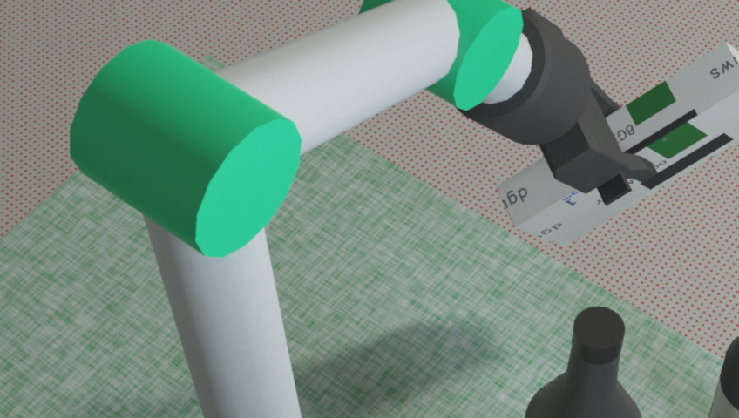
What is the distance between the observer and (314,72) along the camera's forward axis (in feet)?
2.47

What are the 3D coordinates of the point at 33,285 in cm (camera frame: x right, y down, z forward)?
(-27.5, 6.2, 137.1)

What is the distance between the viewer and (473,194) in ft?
7.80

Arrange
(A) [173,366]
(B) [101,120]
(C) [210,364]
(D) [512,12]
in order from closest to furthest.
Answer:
1. (B) [101,120]
2. (C) [210,364]
3. (D) [512,12]
4. (A) [173,366]

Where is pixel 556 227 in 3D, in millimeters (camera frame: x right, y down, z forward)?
(136, 14, 1220)

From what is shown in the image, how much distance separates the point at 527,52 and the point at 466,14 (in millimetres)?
89

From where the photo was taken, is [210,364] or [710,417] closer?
[210,364]

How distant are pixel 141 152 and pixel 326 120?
120 millimetres

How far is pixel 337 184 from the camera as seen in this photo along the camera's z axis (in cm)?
142.6

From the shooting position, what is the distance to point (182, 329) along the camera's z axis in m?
0.78

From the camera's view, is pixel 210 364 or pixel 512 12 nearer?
pixel 210 364

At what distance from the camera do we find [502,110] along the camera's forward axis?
3.263ft

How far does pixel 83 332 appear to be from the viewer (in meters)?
1.34

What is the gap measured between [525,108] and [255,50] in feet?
5.25

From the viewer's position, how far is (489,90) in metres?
0.95

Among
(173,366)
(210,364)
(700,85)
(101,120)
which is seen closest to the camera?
(101,120)

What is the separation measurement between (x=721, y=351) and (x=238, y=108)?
64.95 inches

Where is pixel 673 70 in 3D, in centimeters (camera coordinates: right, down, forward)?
(45.5, -20.7, 251.0)

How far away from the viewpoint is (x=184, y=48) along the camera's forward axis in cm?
256.1

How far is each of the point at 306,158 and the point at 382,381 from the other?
23.4 cm

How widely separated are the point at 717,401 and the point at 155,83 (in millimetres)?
636

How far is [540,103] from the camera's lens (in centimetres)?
99.3
